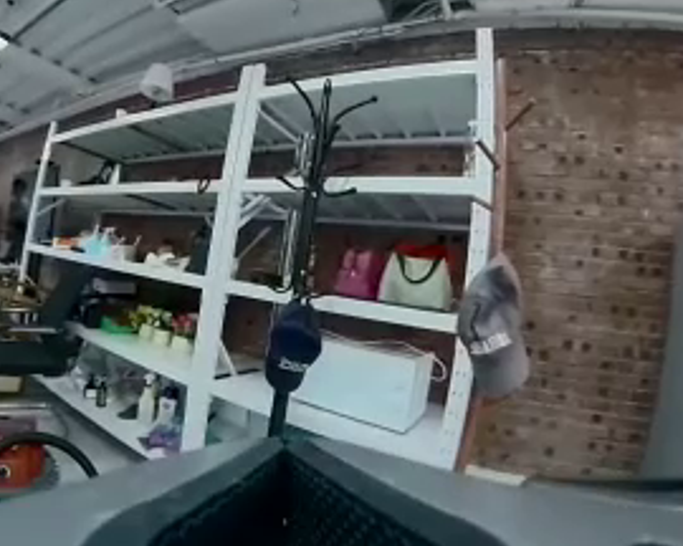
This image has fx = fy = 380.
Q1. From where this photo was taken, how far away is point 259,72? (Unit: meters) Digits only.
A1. 1.575

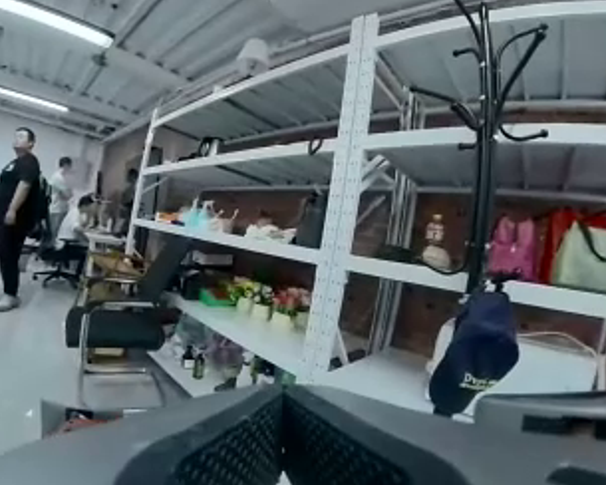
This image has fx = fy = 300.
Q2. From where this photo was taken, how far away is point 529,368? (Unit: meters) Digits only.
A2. 0.704

